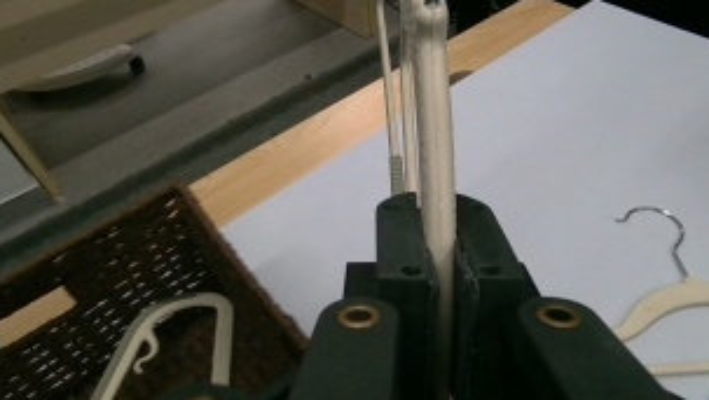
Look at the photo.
How far does the camera sit from the surface at (x=141, y=167)?
Roughly 150.2 centimeters.
How far does the camera sit from the surface at (x=186, y=309)?
Roughly 40.1 centimeters.
How far does the camera sit from the surface at (x=10, y=160)?
Roughly 130.8 centimeters.
How far does the camera sit from the surface at (x=321, y=366)?
Roughly 6.2 centimeters.
How far does the camera sit from the surface at (x=443, y=195)?
Roughly 8.7 centimeters.
